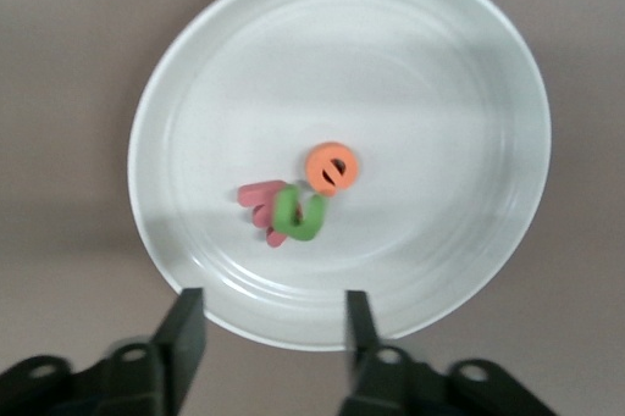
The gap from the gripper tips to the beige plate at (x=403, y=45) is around 0.13 m.
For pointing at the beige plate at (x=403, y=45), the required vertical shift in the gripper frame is up.
